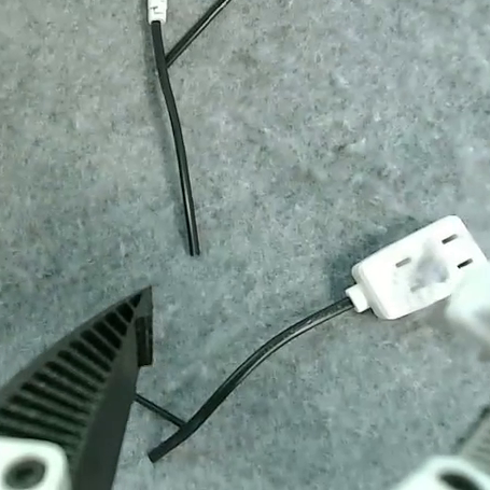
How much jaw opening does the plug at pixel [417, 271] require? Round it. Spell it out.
Three centimetres.

